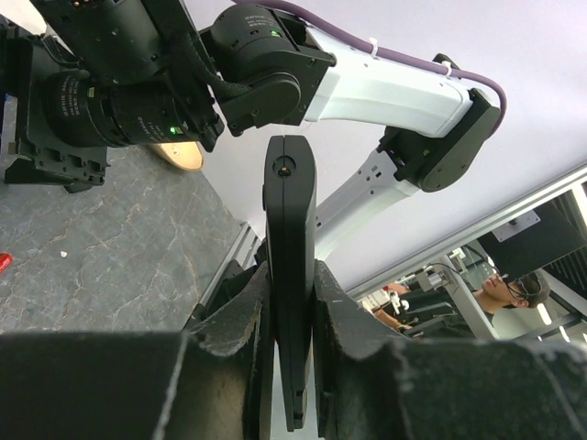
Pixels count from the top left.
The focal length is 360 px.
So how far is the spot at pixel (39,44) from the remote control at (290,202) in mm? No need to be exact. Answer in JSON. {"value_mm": 271}
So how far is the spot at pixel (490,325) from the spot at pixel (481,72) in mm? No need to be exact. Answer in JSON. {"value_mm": 666}
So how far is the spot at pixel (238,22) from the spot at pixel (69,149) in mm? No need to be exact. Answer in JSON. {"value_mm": 161}
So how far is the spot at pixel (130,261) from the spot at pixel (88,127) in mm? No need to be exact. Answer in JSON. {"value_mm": 209}
